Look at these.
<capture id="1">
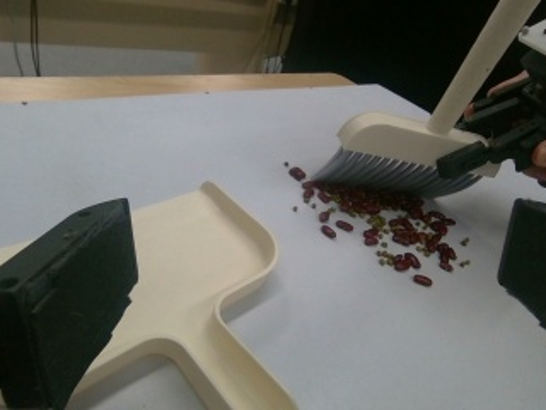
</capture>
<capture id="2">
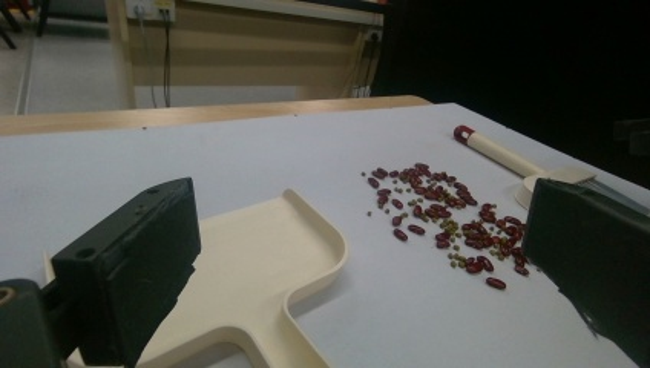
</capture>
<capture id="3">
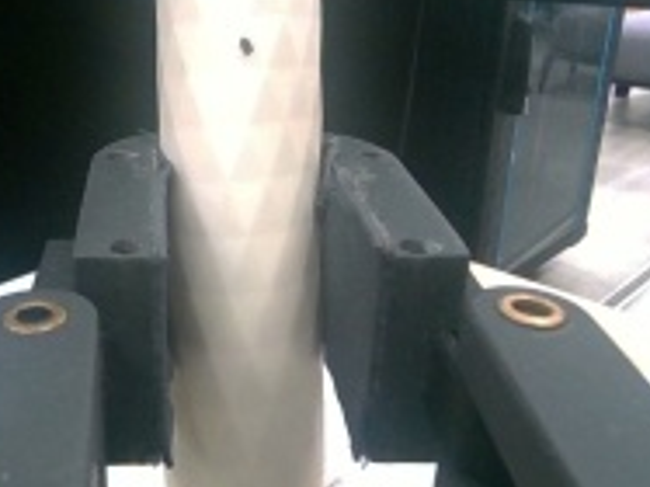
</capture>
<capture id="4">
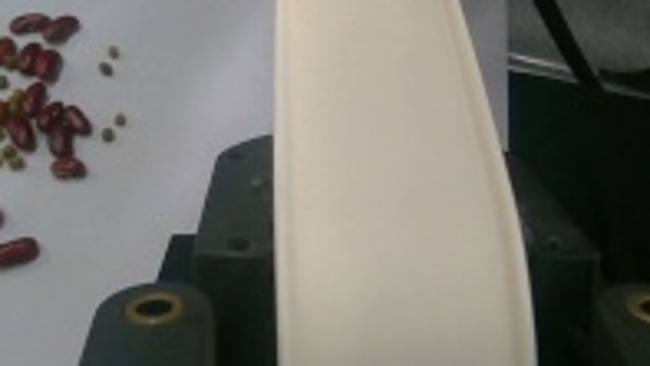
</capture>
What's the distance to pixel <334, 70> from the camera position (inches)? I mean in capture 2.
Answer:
71 inches.
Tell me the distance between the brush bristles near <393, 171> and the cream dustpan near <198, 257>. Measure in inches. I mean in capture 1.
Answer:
8 inches.
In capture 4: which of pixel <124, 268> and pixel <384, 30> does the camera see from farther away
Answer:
Pixel <124, 268>.
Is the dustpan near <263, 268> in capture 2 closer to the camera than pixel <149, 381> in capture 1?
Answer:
Nope.
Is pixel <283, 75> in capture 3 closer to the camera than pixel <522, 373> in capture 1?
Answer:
Yep.
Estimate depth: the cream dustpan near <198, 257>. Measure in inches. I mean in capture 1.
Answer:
10 inches.
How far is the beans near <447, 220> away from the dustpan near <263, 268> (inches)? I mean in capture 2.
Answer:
7 inches.
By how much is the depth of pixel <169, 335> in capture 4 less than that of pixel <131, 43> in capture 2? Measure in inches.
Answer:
48 inches.
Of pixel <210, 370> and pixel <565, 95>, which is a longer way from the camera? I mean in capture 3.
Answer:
Pixel <565, 95>.
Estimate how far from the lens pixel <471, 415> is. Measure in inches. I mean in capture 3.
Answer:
3 inches.
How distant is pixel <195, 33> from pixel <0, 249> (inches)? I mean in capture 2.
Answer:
54 inches.
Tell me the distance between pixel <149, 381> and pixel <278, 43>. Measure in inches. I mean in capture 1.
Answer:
73 inches.
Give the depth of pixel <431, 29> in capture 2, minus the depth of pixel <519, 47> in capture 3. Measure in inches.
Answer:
-13 inches.
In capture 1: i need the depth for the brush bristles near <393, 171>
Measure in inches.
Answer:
13 inches.
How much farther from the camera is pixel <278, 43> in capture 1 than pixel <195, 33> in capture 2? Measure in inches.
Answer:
17 inches.
